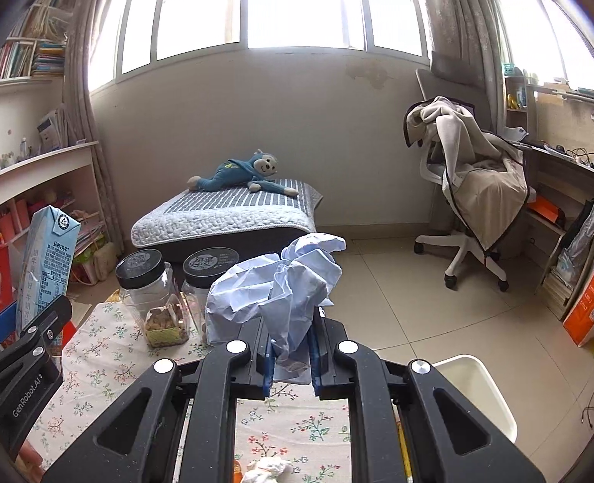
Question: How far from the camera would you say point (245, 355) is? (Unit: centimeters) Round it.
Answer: 7 centimeters

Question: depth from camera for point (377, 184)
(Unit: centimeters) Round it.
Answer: 121 centimeters

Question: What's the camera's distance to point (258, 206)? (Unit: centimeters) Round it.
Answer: 66 centimeters

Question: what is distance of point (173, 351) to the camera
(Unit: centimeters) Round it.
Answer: 36 centimeters

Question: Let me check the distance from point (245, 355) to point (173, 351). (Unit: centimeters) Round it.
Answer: 39 centimeters

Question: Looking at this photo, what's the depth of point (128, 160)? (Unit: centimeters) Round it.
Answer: 102 centimeters

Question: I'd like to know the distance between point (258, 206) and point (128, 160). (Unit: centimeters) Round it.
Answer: 97 centimeters

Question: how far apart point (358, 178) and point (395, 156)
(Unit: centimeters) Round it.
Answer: 25 centimeters

